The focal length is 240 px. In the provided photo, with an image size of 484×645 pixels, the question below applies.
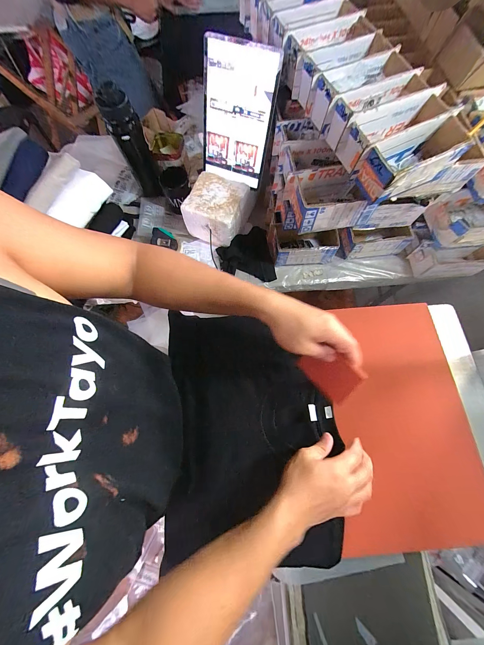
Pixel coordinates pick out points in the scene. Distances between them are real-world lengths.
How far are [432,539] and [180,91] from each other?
1.609m

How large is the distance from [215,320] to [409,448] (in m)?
0.423

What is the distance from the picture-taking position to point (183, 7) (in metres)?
1.026

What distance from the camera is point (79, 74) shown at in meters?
1.812

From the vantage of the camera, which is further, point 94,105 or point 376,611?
point 94,105

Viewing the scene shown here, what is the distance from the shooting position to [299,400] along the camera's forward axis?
42.8cm

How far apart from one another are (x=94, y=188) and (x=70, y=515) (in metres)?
0.572

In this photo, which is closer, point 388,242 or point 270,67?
point 270,67

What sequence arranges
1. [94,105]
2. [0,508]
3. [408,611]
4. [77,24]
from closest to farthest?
[0,508] → [408,611] → [77,24] → [94,105]

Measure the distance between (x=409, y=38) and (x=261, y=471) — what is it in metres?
1.025

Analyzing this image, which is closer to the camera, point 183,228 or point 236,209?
point 236,209

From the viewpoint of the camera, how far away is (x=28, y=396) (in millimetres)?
160

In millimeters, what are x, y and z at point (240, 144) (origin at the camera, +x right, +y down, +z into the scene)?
(-3, -434, 580)

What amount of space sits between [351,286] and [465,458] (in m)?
0.435

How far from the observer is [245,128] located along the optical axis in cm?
55.2

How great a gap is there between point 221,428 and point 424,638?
47.4cm

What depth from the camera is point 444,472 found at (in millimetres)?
409

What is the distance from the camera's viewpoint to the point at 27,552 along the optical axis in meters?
0.141

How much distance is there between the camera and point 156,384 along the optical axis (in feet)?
1.118

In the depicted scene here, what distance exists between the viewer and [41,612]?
0.461 ft

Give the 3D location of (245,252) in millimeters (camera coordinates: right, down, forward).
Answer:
(10, -203, 688)

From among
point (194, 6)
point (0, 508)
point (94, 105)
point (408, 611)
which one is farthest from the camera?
point (94, 105)

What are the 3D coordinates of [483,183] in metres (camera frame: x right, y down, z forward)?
(0.501, -0.289, 0.494)
